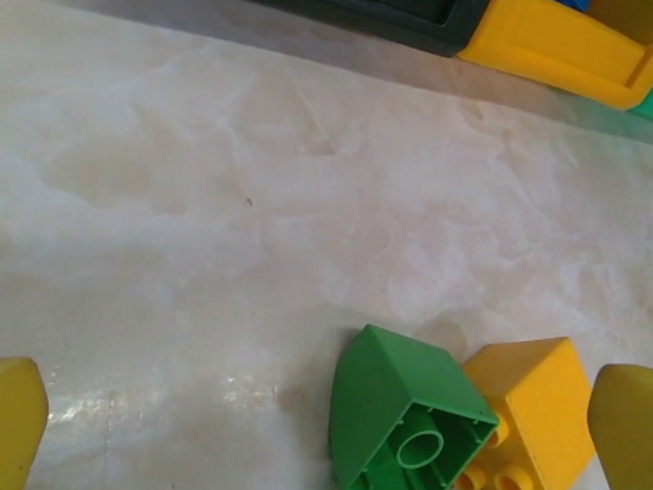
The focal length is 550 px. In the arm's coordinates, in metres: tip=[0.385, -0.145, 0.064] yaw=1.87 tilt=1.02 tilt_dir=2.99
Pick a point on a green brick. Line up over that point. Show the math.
Green brick: pixel (414, 408)
Going straight down, the gripper lands at: (197, 401)
Error right in the picture ≈ 0.050 m
Error up in the picture ≈ -0.001 m
Picture right, in the arm's axes = (cos(yaw), sin(yaw)) = (cos(1.87), sin(1.87)) = (-0.295, 0.956)
Picture up, in the arm's axes = (-sin(yaw), cos(yaw)) = (-0.956, -0.295)
Move = error right × picture right + error up × picture up = 0.050 × (-0.295, 0.956) + (-0.001) × (-0.956, -0.295) = (-0.014, 0.048) m
Goal = tip + move = (0.385, -0.145) + (-0.014, 0.048) = (0.371, -0.097) m
Distance to move = √((-0.014)² + 0.048²) = 0.050 m
Lined up before the move (within 0.02 m)? 0.050 ≥ 0.02, so no
